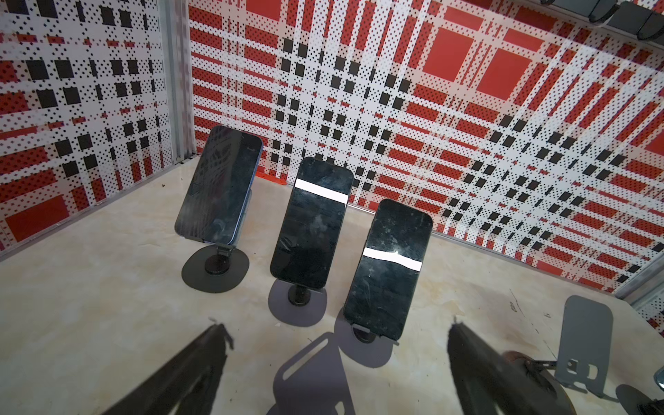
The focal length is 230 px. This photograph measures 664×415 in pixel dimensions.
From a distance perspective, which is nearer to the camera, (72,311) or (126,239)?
(72,311)

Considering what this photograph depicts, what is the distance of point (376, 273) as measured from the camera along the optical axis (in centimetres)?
27.9

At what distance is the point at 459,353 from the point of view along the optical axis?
0.280 ft

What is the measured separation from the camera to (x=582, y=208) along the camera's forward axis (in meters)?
0.56

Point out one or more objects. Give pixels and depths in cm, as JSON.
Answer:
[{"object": "empty grey phone stand", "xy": [312, 374], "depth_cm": 17.5}]

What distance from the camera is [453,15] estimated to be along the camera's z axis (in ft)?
1.38

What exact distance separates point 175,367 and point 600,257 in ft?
2.94

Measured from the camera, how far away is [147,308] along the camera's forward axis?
27.3 centimetres

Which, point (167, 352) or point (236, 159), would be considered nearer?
point (167, 352)

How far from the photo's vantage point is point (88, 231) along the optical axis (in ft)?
1.08

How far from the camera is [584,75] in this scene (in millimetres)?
434

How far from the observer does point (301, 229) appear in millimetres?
290

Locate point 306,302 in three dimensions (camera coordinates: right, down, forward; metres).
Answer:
(-0.044, 0.129, 0.332)

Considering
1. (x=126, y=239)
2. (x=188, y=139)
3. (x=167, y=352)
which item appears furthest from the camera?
(x=188, y=139)

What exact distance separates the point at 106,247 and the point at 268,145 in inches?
14.37

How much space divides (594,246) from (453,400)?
0.60 meters

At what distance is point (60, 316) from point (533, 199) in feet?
2.77

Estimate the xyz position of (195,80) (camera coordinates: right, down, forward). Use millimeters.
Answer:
(-322, -265, 528)
